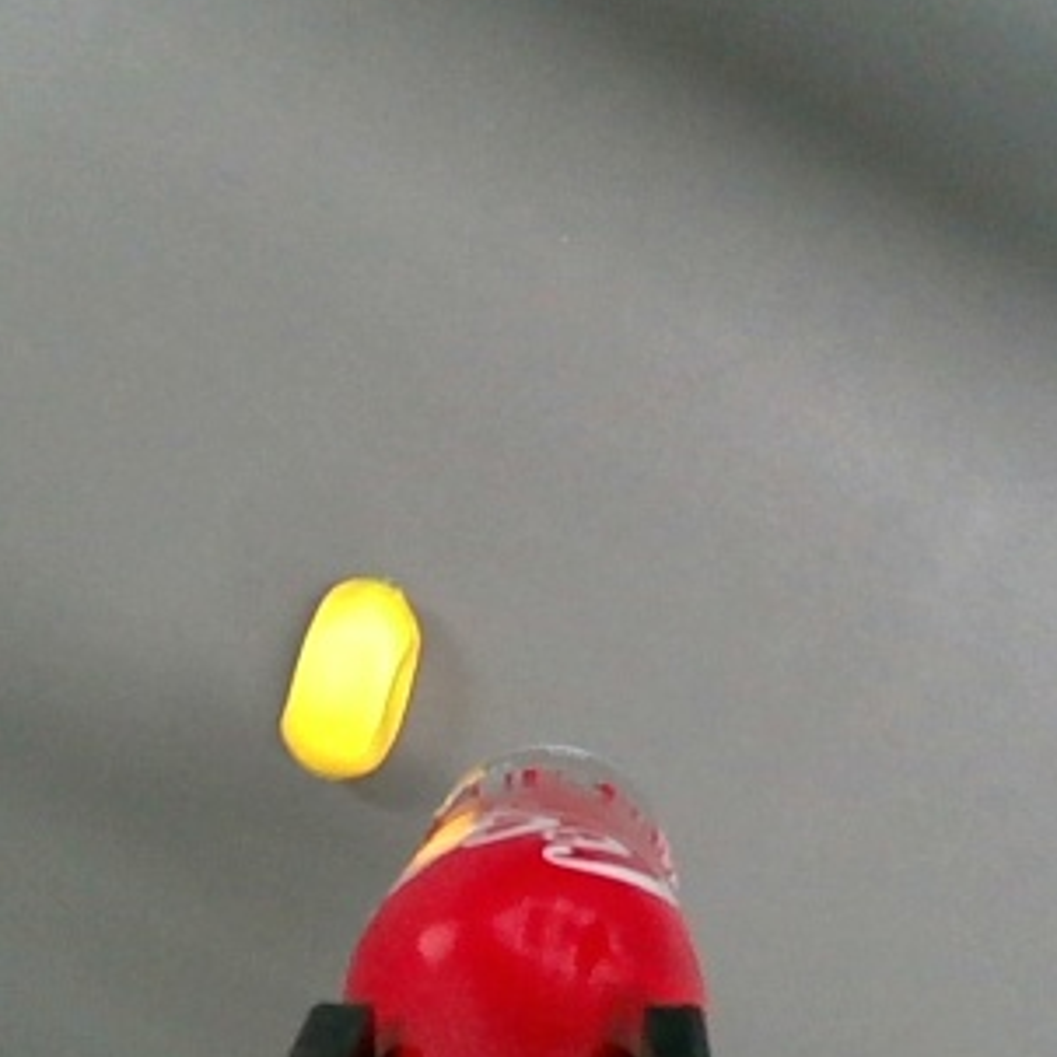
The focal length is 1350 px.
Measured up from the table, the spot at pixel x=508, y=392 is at 0 mm.
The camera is 569 mm above the table.
